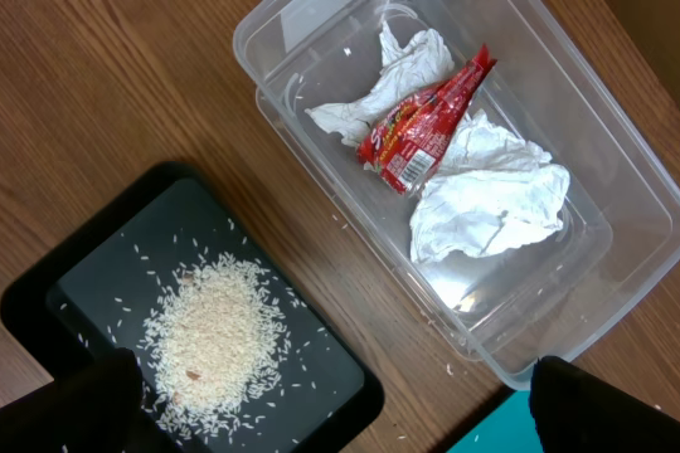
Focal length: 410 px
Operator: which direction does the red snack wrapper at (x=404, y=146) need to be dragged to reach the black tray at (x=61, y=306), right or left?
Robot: left
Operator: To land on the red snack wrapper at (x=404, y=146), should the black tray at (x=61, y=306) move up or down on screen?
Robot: up
